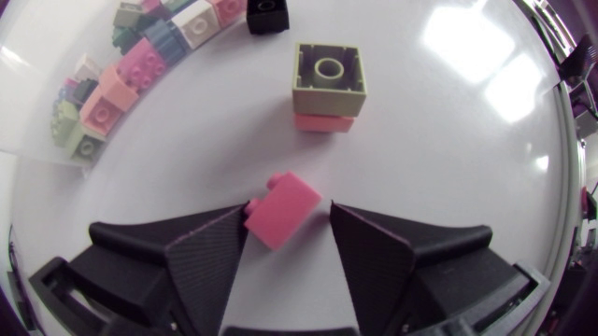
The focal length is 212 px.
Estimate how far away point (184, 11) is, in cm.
12.9
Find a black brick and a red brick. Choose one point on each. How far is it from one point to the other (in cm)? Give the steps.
Black brick: pixel (267, 14), depth ~ 13.2 cm
Red brick: pixel (281, 210), depth ~ 9.3 cm
Difference in the image plane ~ 12.8 cm
Depth difference = 13.2 - 9.3 = 3.9 cm
Straight-line distance = sqrt(difference in the image plane**2 + depth difference**2) = sqrt(12.8**2 + 3.9**2) = 13.4 cm
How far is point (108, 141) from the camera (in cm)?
13.7
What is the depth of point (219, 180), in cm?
12.3
